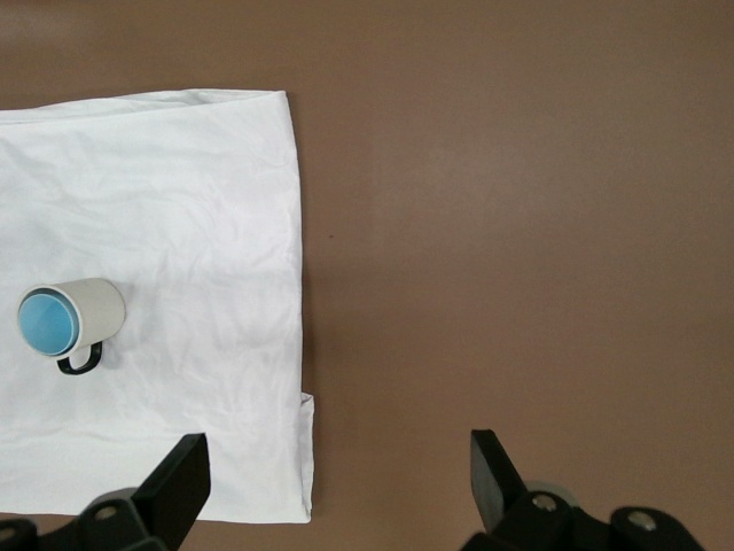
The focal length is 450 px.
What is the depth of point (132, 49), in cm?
58.3
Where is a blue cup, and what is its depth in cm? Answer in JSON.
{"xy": [47, 315], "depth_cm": 52.7}
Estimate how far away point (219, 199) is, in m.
0.594
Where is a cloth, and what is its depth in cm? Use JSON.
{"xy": [164, 194], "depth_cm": 59.6}
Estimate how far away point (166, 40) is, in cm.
57.9
